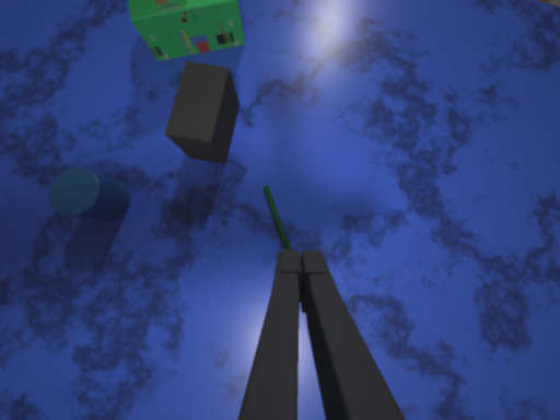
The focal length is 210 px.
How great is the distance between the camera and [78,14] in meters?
0.24

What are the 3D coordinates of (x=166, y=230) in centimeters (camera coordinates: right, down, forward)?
(-11.0, 2.0, 20.0)

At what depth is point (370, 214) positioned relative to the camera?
202 millimetres

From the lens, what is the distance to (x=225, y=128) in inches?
7.57

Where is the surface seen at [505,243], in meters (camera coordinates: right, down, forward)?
(0.217, 0.032, 0.198)

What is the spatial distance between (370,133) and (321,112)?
2.24 inches

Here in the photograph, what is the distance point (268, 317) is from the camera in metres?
0.07

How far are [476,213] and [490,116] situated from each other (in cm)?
10.9

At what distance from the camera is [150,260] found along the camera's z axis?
19.6cm

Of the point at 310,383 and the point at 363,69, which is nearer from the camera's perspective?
the point at 310,383

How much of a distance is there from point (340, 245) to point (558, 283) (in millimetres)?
204

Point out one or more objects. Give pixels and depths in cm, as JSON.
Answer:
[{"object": "box", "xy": [187, 26], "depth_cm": 20.3}, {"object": "block", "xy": [203, 113], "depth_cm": 16.8}, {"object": "cylinder", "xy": [89, 195], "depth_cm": 16.8}]

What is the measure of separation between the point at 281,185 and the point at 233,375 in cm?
17.7

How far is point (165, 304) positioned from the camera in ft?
0.62

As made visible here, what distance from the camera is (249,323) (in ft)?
0.61

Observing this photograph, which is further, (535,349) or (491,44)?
(491,44)

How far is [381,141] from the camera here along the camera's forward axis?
21.5cm
